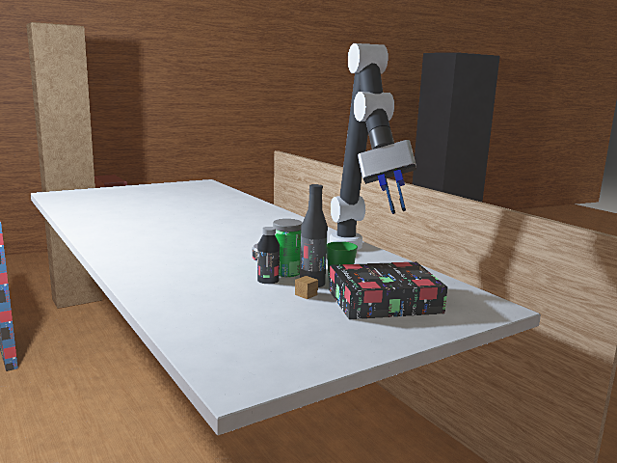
Which of pixel column 323, row 458 and pixel column 317, row 265 is at the front, depth-wise? Format: JSON
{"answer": "pixel column 317, row 265"}
How far are pixel column 390, row 203 and the block at column 306, row 287 from each other? Measure in feet. Format: JSON
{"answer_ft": 0.9}
Can you measure the bottle at column 314, row 238 to the jar at column 288, row 246? Measure in feet. Format: JSON
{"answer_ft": 0.3}
Order the jar at column 288, row 246 and pixel column 374, row 195 by distance to the camera: which is closest? Format: JSON
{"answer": "jar at column 288, row 246"}
Between pixel column 323, row 458 and pixel column 374, row 195, what's the distance? Measure in feet. Format: JSON
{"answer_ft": 3.1}
Determine the distance from pixel column 377, row 276 to pixel column 279, row 236. Measure in feet. Format: JSON
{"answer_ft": 0.9}
Distance from pixel column 352, row 56 to pixel column 317, row 265? Measure in feet. Format: JSON
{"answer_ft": 1.7}
I'd like the distance from the camera to the block at column 306, row 287. Measure in feet. Format: JSON
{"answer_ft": 4.0}
